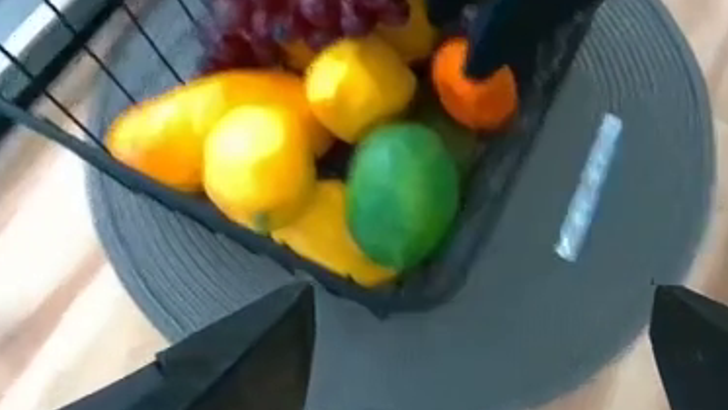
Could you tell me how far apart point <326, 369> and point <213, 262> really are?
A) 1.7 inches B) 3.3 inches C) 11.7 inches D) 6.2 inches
B) 3.3 inches

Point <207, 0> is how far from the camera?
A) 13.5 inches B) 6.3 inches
A) 13.5 inches

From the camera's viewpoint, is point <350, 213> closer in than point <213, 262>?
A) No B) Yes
B) Yes

